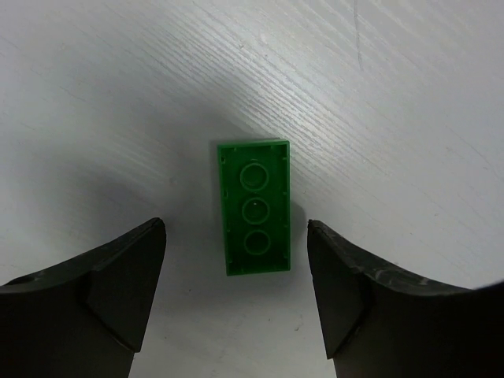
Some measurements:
the dark green brick physical width	3 cm
the dark green brick camera distance	14 cm
